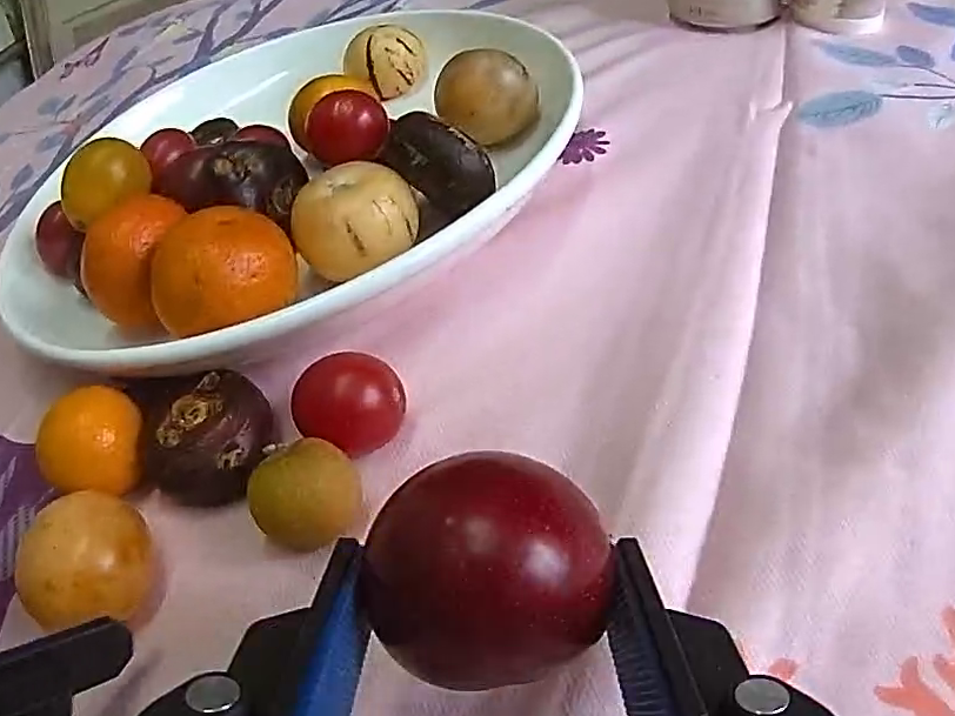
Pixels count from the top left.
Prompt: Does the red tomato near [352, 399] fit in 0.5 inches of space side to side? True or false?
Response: False.

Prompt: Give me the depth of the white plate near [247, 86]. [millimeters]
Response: 359 millimeters.

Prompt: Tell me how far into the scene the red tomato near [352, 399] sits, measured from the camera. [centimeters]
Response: 18.2 centimeters.

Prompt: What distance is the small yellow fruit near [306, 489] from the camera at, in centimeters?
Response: 17.0 centimeters.

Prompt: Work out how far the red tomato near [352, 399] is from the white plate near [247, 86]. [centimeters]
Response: 26.0 centimeters.

